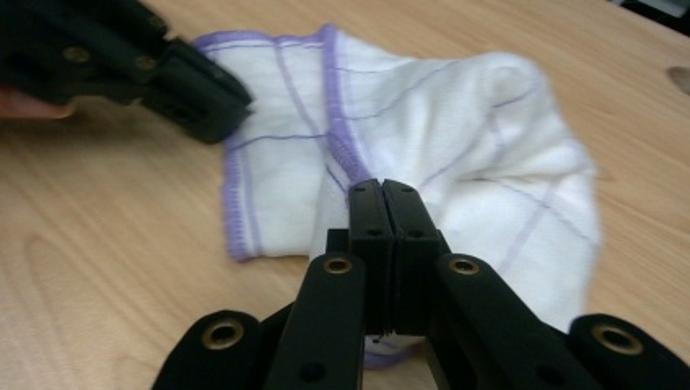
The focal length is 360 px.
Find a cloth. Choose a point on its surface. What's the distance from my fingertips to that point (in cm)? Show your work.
Where the fingertips would meet: pixel (372, 215), depth ≈ 11.2 cm
Cloth: pixel (449, 125), depth ≈ 13.6 cm
Forward = object depth - fingertip depth = 13.6 - 11.2 = 2.4 cm
Right of the fingertips ≈ 3.2 cm
Down from the fingertips ≈ -3.3 cm
Straight-line distance = √(forward² + right² + down²) = √(2.4² + 3.2² + (-3.3)²) = 5.2 cm
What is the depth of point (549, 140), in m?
0.13
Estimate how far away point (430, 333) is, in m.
0.08
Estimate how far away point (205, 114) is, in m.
0.15
